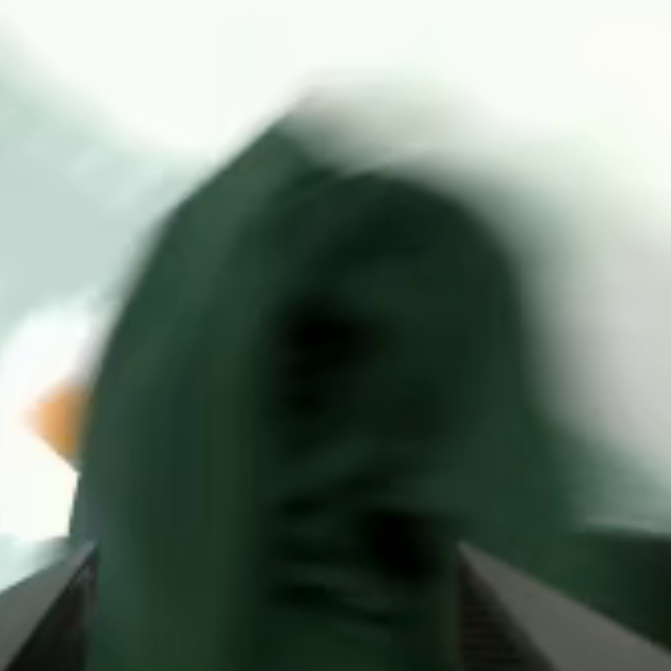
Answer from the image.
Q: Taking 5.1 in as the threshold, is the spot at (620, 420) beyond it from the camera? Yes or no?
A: yes
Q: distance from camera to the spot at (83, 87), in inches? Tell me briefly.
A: Roughly 17.4 in from the viewpoint.
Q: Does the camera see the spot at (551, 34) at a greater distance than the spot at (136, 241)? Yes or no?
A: no
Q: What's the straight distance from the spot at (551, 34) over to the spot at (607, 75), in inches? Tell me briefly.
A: Just about 1.0 in.
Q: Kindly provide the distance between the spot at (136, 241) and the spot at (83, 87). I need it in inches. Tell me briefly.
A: ~3.3 in
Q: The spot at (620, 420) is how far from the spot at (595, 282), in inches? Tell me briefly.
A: Somewhere around 1.8 in.
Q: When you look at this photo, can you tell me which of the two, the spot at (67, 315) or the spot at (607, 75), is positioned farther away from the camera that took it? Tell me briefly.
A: The spot at (67, 315), I'd say.
